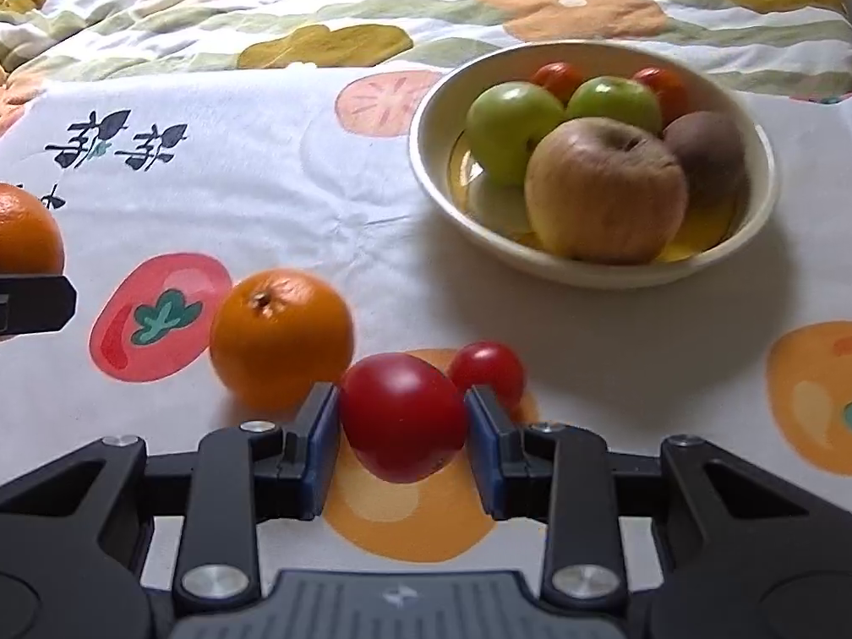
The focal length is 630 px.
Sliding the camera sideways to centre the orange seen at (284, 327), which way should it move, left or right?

left

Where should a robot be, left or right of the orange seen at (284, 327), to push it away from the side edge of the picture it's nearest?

left

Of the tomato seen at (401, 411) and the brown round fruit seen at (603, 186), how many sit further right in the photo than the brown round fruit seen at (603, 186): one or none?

none

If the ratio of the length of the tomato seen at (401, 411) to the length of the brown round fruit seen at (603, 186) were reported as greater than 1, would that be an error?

yes

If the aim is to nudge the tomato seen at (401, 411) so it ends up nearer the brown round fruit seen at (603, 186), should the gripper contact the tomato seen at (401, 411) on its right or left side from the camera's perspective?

left

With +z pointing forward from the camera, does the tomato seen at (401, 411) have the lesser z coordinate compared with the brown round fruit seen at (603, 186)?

yes

